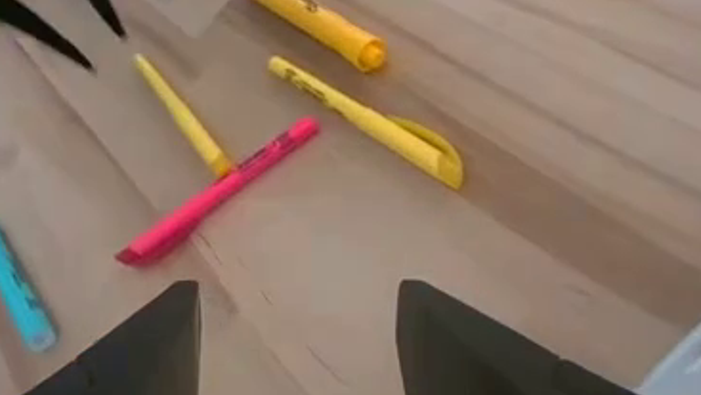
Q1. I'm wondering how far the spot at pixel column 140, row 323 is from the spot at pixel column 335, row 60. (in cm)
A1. 27.8 cm.

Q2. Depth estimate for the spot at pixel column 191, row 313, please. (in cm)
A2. 8.7 cm.

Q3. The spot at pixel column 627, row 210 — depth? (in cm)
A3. 25.9 cm.

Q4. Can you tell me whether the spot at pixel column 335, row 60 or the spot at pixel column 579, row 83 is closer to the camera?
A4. The spot at pixel column 579, row 83.

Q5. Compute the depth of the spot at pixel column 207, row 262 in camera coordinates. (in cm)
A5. 32.5 cm.

